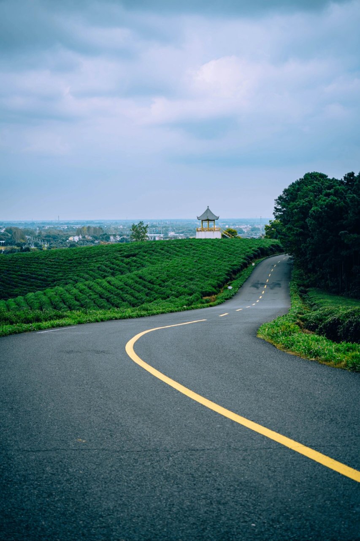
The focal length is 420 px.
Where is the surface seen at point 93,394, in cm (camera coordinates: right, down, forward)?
(-106, 153, 521)

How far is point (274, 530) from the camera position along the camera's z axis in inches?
99.7

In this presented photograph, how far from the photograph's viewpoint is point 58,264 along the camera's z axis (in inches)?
2484

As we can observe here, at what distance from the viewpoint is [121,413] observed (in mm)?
4492

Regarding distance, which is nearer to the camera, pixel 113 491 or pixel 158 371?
pixel 113 491

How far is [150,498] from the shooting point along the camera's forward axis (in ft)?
9.41

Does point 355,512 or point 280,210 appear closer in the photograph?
point 355,512

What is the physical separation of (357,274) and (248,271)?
733 inches

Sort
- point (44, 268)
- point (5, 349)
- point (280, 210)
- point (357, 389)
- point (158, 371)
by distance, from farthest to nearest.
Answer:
1. point (280, 210)
2. point (44, 268)
3. point (5, 349)
4. point (158, 371)
5. point (357, 389)

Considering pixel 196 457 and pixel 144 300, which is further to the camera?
pixel 144 300

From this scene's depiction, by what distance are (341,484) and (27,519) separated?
2129mm

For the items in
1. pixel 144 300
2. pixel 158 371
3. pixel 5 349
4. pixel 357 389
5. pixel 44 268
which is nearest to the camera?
pixel 357 389

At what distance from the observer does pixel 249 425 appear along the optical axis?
4.05 metres

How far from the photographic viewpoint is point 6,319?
15.0 m

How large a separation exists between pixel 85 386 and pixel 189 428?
2.09m

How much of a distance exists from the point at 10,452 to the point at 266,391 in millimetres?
2945

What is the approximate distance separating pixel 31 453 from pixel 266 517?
6.70 ft

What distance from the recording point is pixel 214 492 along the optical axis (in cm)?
291

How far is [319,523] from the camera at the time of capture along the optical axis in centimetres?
258

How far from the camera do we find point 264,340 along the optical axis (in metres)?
9.35

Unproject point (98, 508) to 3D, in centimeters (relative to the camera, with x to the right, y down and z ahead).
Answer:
(-53, 156, 277)

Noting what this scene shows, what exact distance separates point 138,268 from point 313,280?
73.6 ft

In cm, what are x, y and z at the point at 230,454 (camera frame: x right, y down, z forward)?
(41, 151, 346)
